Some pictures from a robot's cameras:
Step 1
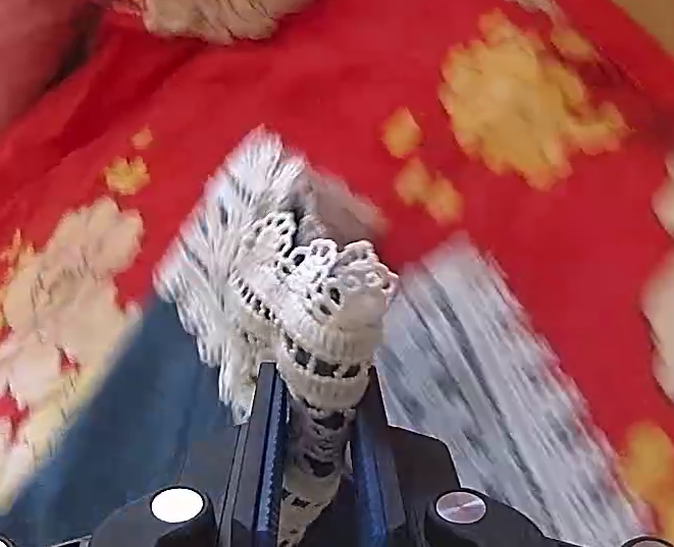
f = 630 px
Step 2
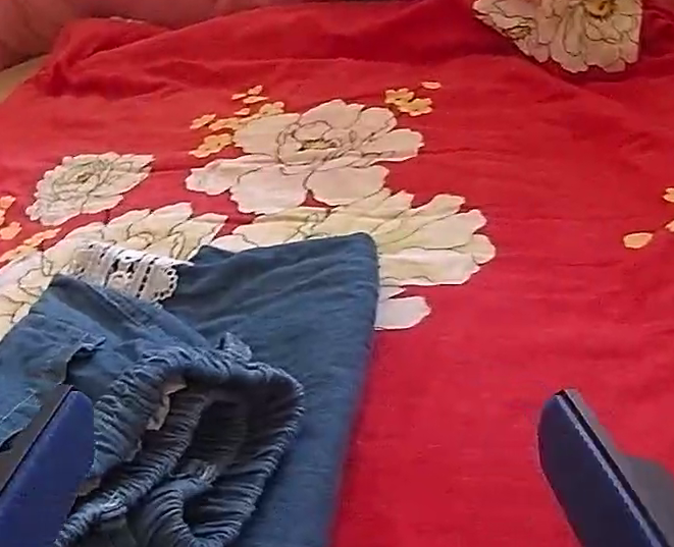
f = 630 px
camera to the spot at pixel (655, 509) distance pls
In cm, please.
It's about 7.3 cm away.
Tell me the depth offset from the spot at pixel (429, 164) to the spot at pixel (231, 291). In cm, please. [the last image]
Roughly -11.4 cm.
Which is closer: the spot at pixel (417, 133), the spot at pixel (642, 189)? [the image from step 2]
The spot at pixel (642, 189) is in front.
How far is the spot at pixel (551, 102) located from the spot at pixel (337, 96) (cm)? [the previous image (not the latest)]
That's roughly 12.8 cm.
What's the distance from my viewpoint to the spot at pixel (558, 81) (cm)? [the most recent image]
Its depth is about 47.4 cm.
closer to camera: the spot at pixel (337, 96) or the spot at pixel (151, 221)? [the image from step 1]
The spot at pixel (337, 96) is the nearer one.
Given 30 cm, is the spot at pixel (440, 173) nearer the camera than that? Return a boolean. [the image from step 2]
False
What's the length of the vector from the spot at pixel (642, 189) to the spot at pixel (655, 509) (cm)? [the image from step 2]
Best guess: 32.9 cm.
